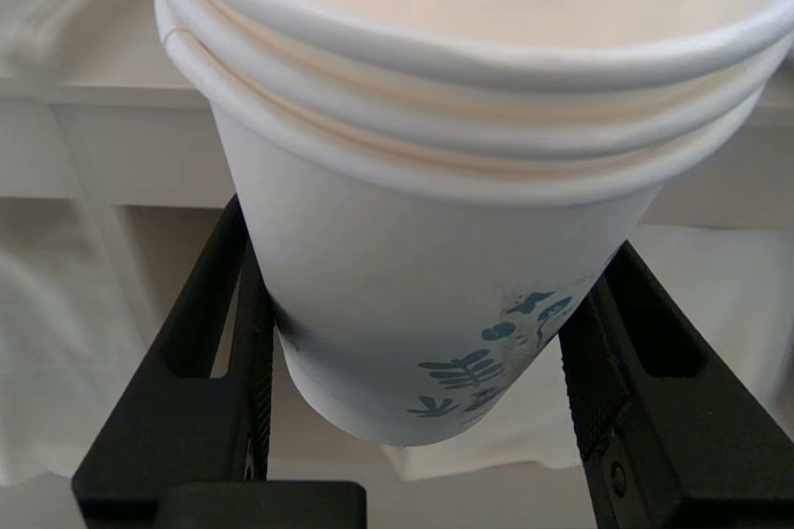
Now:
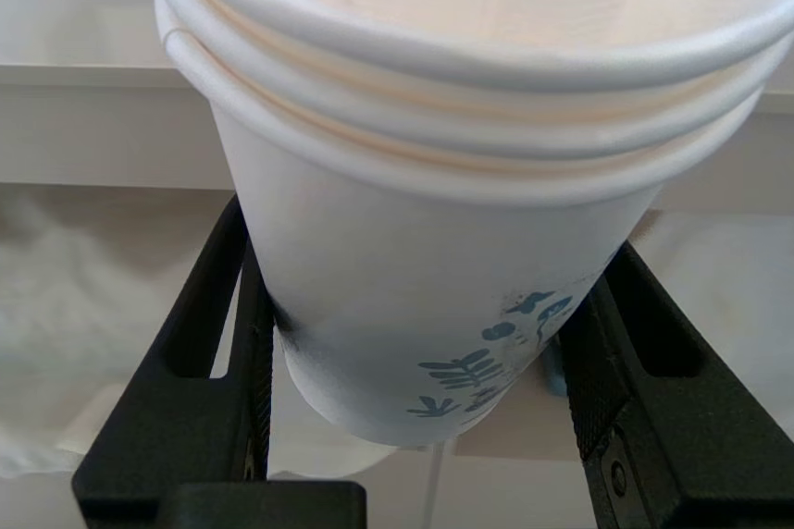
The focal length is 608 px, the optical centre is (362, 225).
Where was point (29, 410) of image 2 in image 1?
out of view
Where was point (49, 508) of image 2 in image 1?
out of view
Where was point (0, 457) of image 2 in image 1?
out of view
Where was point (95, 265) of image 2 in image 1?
out of view
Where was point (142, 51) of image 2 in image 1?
out of view
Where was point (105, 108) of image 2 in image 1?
out of view
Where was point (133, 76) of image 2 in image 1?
out of view
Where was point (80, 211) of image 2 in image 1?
out of view
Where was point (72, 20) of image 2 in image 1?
out of view
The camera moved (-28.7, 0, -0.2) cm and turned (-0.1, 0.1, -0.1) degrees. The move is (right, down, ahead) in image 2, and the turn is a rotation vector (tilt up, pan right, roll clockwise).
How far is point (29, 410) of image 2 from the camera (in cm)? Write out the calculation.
Match in image 1: out of view, so can't triangulate
Depth ≈ 74.3 cm
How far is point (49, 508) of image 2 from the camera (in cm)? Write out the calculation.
Match in image 1: out of view, so can't triangulate
Depth ≈ 88.1 cm
